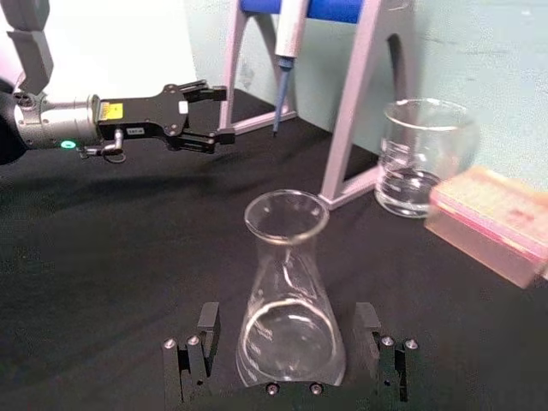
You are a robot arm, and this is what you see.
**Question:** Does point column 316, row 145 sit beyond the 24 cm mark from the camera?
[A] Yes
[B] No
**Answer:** A

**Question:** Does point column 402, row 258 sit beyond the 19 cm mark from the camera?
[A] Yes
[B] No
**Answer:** A

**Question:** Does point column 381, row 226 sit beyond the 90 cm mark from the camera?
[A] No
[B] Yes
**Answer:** A

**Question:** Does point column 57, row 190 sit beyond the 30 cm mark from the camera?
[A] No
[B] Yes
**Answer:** B

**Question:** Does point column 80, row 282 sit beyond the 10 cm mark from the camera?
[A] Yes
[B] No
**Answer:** A

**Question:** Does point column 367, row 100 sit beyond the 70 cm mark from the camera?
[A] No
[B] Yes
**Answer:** A

